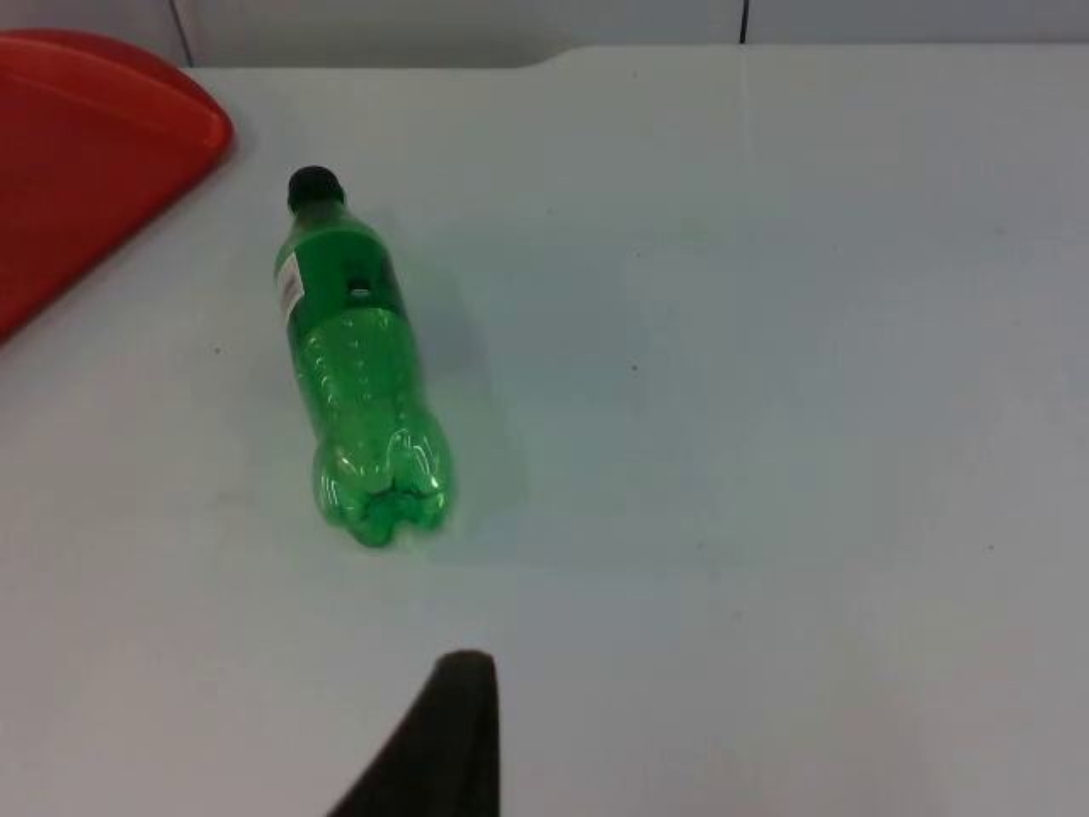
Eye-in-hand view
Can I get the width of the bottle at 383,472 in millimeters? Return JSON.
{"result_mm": 57}
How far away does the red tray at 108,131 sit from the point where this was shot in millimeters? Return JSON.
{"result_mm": 674}
